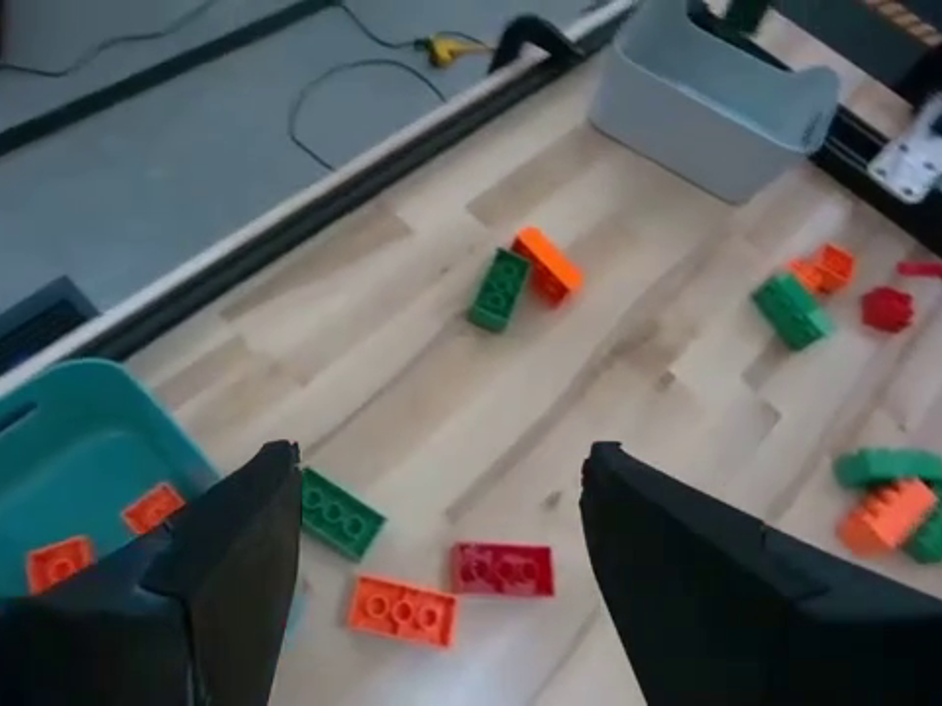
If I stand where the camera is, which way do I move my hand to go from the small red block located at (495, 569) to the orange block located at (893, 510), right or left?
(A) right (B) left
A
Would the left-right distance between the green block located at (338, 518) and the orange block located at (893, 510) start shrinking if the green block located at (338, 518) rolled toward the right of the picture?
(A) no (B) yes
B
